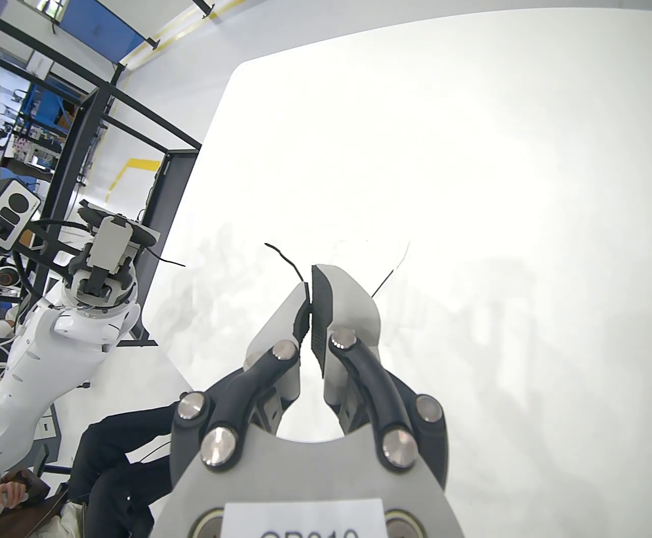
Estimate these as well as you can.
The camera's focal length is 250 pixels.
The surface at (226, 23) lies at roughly 77.1 inches from the camera.
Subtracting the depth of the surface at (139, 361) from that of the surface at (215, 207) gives -46.8 inches.
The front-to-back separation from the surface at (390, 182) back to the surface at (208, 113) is 55.9 inches.
